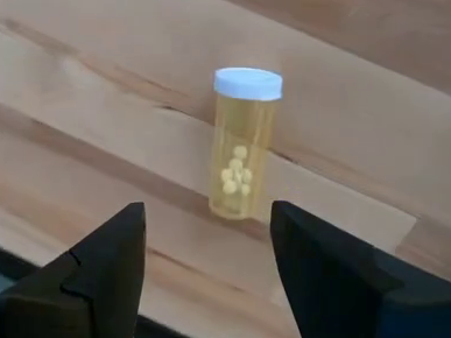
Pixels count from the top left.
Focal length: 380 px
**How long do you think the yellow bottle at x=247, y=86 is?**
7.4 centimetres

**What's the depth of the yellow bottle at x=247, y=86 in this frame?**
15.7 centimetres

**Do you know how wide the yellow bottle at x=247, y=86 is?**
2.5 centimetres

